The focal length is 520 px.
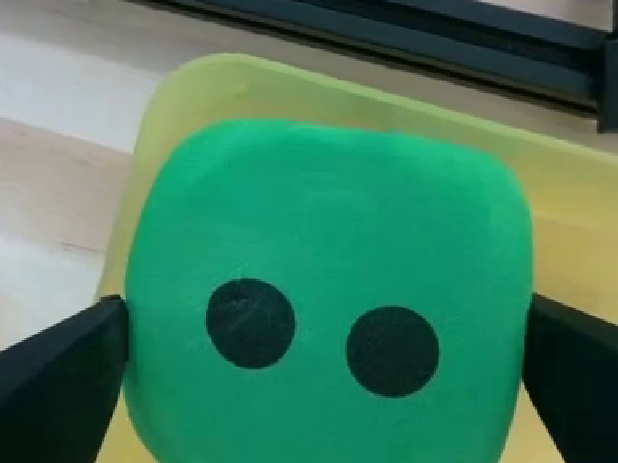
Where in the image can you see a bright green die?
(324, 344)

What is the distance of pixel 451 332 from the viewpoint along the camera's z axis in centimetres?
9.6

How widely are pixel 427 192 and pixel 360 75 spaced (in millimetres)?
92

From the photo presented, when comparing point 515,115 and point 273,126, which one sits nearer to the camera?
point 273,126

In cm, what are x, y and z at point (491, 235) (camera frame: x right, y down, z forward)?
(3.3, 0.1, 9.6)

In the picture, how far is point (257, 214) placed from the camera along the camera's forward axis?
3.88 inches

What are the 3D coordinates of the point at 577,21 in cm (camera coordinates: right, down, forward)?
(8.5, -6.7, 17.0)

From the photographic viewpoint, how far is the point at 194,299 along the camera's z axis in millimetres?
99

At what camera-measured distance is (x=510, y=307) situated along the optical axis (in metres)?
0.10

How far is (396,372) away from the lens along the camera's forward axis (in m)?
0.10

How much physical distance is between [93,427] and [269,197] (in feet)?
0.17

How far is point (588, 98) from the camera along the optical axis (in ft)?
0.51

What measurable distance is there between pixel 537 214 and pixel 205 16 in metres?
0.13

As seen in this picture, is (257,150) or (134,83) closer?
(257,150)

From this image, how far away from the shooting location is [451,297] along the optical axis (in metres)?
0.10

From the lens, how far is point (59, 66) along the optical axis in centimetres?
18.6

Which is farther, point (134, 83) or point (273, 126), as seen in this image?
point (134, 83)
